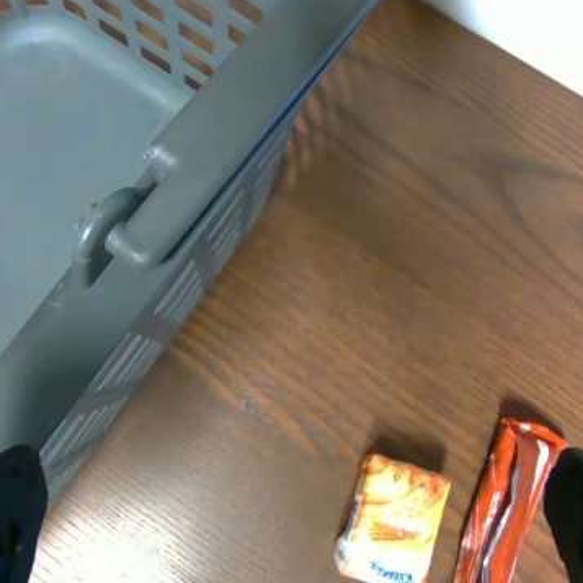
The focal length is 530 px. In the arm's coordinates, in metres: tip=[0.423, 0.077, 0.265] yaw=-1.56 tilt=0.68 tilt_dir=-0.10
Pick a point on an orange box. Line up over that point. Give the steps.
Orange box: at (382, 552)
Spot straight below the gripper: (254, 428)
Error right in the picture ≈ 0.078 m
Error up in the picture ≈ -0.073 m
Picture right, in the arm's axes = (cos(yaw), sin(yaw)) = (cos(-1.56), sin(-1.56)) = (0.011, -1.000)
Picture up, in the arm's axes = (-sin(yaw), cos(yaw)) = (1.000, 0.011)
Move = error right · picture right + error up · picture up = 0.078 · (0.011, -1.000) + (-0.073) · (1.000, 0.011) = (-0.072, -0.079) m
Target = tip + move = (0.423, 0.077) + (-0.072, -0.079) = (0.351, -0.002) m
Length of the move = √((-0.072)² + (-0.079)²) = 0.107 m
Lined up already (within 0.02 m)? 0.107 ≥ 0.02, so no
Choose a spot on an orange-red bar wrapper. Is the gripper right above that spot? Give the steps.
Orange-red bar wrapper: at (528, 446)
Spot straight below the gripper: (254, 428)
Error right in the picture ≈ 0.180 m
Error up in the picture ≈ -0.012 m
Picture right, in the arm's axes = (cos(yaw), sin(yaw)) = (cos(-1.56), sin(-1.56)) = (0.011, -1.000)
Picture up, in the arm's axes = (-sin(yaw), cos(yaw)) = (1.000, 0.011)
Move = error right · picture right + error up · picture up = 0.180 · (0.011, -1.000) + (-0.012) · (1.000, 0.011) = (-0.010, -0.180) m
Target = tip + move = (0.423, 0.077) + (-0.010, -0.180) = (0.413, -0.103) m
Length of the move = √((-0.010)² + (-0.180)²) = 0.180 m
Lined up (within 0.02 m)? 0.180 ≥ 0.02, so no
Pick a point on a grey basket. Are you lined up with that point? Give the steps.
Grey basket: at (17, 191)
Spot straight below the gripper: (254, 428)
Error right in the picture ≈ -0.173 m
Error up in the picture ≈ 0.162 m
Picture right, in the arm's axes = (cos(yaw), sin(yaw)) = (cos(-1.56), sin(-1.56)) = (0.011, -1.000)
Picture up, in the arm's axes = (-sin(yaw), cos(yaw)) = (1.000, 0.011)
Move = error right · picture right + error up · picture up = -0.173 · (0.011, -1.000) + 0.162 · (1.000, 0.011) = (0.160, 0.175) m
Target = tip + move = (0.423, 0.077) + (0.160, 0.175) = (0.583, 0.252) m
Length of the move = √(0.160² + 0.175²) = 0.237 m
Lined up (within 0.02 m)? 0.237 ≥ 0.02, so no
